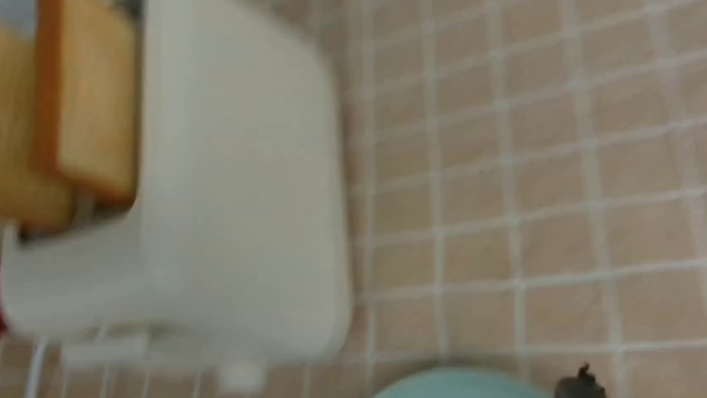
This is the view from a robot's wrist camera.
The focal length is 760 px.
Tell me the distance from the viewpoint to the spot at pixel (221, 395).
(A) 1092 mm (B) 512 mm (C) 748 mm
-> B
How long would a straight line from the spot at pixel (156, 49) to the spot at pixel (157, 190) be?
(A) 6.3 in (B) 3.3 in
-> B
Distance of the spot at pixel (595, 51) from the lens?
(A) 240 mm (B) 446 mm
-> B
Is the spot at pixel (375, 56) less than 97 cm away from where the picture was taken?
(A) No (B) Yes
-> B
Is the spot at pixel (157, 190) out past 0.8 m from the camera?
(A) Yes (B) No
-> B
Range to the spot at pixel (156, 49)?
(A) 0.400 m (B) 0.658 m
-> A
